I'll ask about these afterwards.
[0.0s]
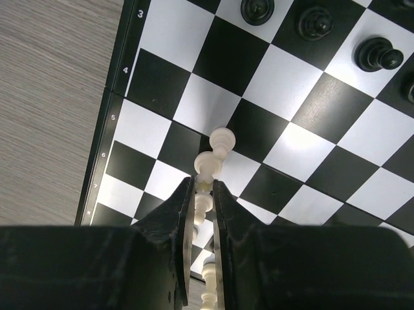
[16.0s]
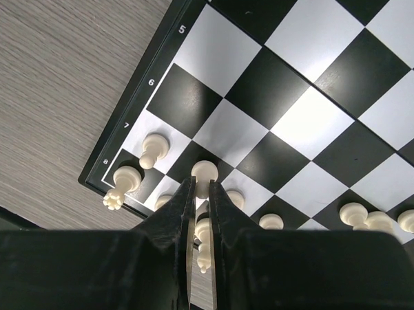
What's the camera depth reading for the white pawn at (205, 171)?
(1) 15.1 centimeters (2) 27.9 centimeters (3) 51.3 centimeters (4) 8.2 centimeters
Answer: 1
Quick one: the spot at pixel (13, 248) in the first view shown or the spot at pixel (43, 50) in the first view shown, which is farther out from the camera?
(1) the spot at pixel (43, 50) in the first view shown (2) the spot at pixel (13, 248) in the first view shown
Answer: 1
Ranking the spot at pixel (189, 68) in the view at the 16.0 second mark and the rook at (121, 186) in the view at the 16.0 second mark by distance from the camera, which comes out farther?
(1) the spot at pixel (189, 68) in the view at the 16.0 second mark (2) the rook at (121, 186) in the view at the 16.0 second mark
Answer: 2
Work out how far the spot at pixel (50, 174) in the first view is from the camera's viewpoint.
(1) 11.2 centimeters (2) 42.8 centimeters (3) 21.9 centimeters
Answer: 3
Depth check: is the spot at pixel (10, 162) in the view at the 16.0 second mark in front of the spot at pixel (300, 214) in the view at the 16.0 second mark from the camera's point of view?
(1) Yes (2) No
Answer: 2
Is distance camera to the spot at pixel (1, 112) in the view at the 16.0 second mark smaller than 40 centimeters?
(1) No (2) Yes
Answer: 2
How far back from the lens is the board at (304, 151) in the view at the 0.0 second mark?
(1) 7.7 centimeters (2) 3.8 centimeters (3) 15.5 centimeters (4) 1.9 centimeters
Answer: 3
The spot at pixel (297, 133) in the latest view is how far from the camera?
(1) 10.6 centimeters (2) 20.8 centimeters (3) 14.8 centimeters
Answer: 3
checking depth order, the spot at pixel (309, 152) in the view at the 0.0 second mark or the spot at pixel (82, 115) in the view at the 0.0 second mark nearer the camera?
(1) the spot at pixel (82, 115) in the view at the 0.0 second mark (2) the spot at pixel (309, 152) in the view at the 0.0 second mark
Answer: 2
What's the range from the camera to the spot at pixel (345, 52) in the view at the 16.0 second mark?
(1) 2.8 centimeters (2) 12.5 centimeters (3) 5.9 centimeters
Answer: 2
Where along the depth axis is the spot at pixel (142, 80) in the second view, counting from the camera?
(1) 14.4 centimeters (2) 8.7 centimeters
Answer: 1
